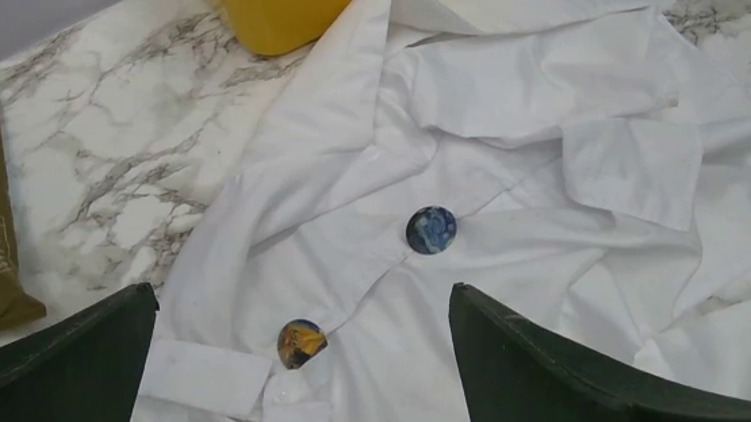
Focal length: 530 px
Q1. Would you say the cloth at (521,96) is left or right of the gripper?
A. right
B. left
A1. A

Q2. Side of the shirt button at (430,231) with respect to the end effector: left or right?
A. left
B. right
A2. B

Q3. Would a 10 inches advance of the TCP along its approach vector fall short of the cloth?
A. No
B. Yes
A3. B

